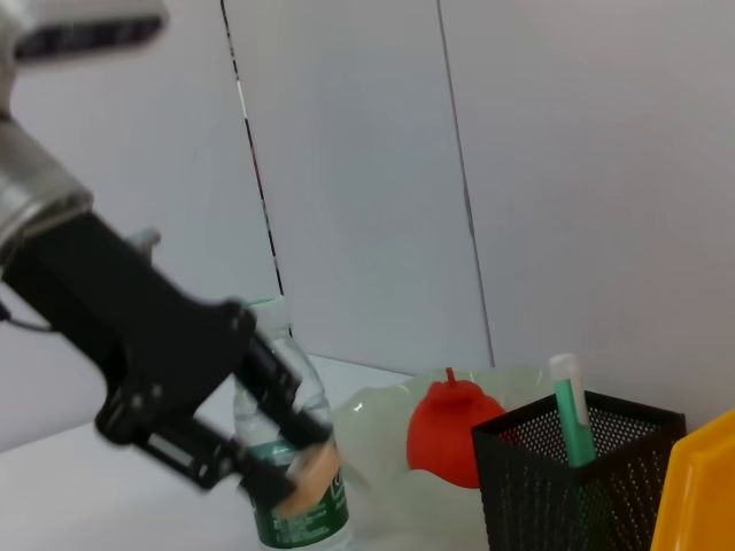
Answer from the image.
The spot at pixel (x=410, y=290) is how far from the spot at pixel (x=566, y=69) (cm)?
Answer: Just about 31.0 centimeters.
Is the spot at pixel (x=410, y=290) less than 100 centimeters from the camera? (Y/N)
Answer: Y
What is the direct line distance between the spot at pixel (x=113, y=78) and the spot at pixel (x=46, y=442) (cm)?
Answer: Just about 44.4 centimeters.
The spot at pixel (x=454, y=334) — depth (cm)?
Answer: The spot at pixel (x=454, y=334) sits about 73.2 centimeters away.
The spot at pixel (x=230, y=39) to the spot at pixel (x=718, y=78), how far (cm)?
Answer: Somewhere around 66.9 centimeters.
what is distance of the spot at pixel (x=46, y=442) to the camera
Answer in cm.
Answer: Maybe 81.4 centimeters.
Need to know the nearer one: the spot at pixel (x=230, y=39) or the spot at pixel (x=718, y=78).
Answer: The spot at pixel (x=718, y=78) is nearer the lens.
